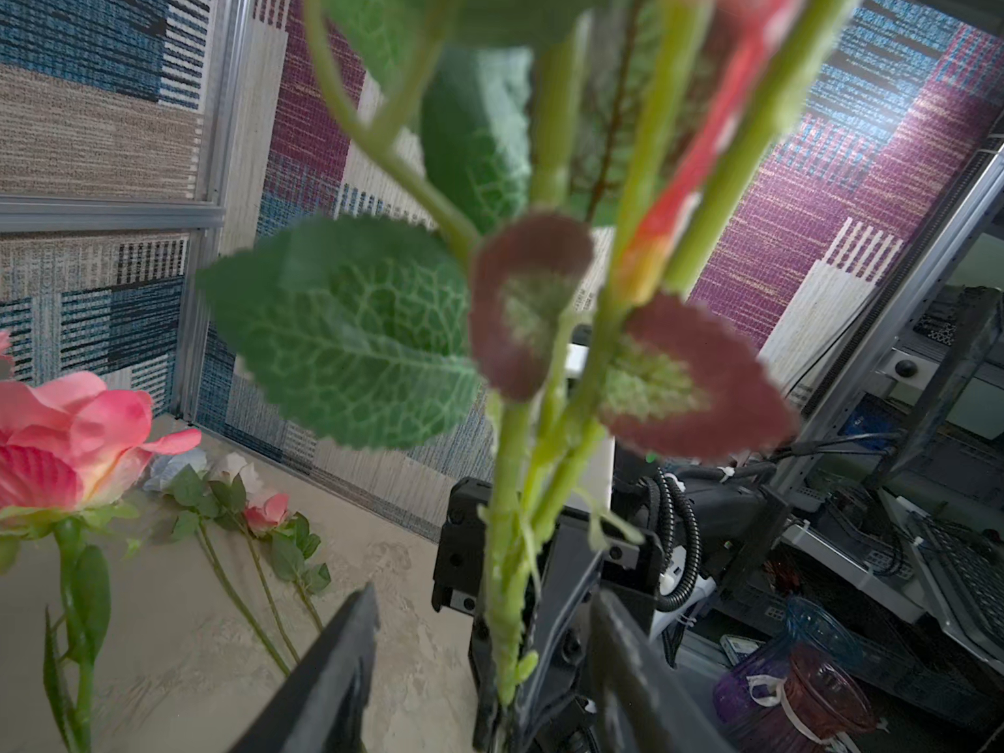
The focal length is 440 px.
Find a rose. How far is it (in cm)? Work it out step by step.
Position in the image: (23, 447)
Edge pixels: (44, 385), (59, 510)
Apparent span = sqrt((59 - 44)^2 + (510 - 385)^2) = 126 px
Real span ≈ 4.5 cm
Depth = focal length * real span / apparent span = 440 * 4.5 / 126 = 15.7 cm
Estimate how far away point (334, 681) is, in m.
0.07
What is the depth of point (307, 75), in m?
0.66
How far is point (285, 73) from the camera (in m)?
0.67
